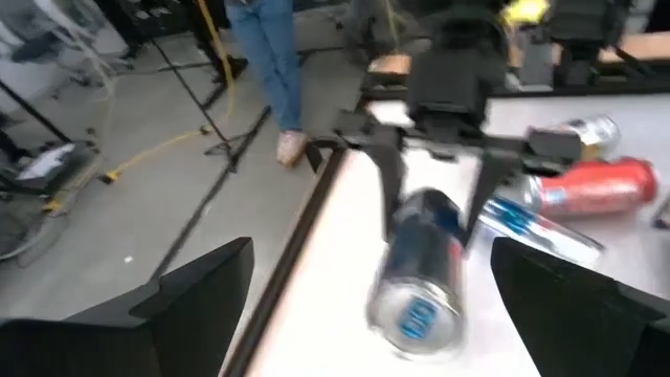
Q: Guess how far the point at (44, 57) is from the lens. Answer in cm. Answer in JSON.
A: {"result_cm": 324}
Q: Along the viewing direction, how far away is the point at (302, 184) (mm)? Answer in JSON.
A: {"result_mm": 1820}
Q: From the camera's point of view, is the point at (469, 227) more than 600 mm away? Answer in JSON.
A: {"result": false}
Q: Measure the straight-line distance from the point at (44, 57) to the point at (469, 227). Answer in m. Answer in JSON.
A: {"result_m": 4.40}
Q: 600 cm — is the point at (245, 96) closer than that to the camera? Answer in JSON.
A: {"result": true}
